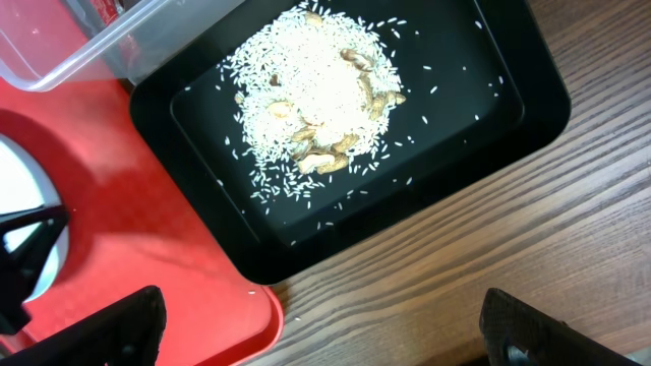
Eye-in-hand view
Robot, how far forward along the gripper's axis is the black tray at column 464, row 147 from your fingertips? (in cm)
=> That'd be 18.0 centimeters.
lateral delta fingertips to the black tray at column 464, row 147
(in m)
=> Maybe 0.113 meters right.
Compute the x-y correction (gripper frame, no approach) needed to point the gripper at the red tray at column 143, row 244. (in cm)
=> Move the gripper 17.5 centimeters left and 11.6 centimeters down.
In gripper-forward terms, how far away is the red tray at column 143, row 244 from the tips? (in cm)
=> The red tray at column 143, row 244: 19.2 centimeters.
